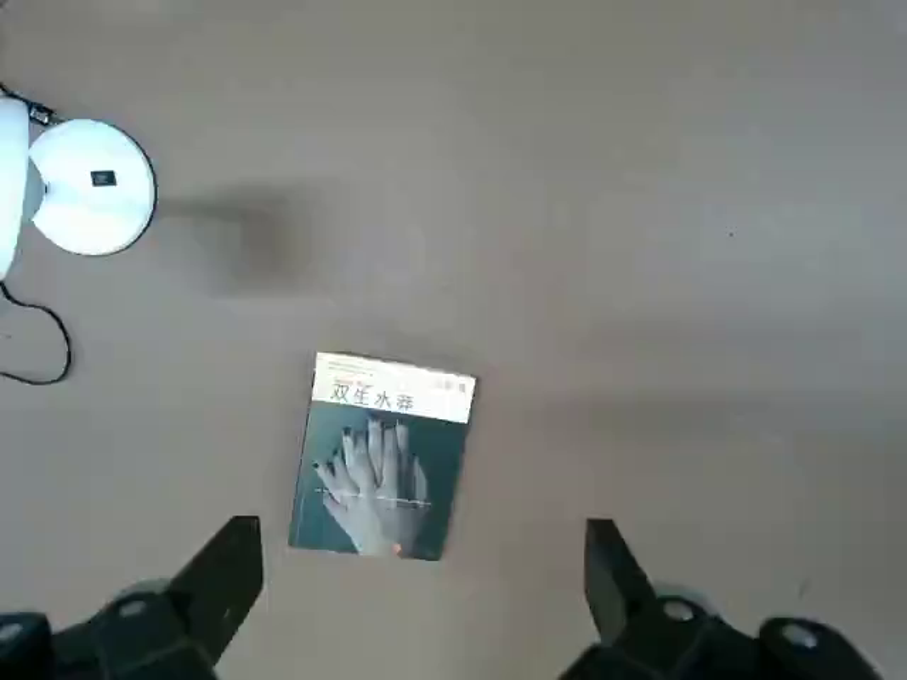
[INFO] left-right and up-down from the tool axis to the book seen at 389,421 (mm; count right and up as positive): (-69, -79)
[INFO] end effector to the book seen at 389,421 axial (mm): 411
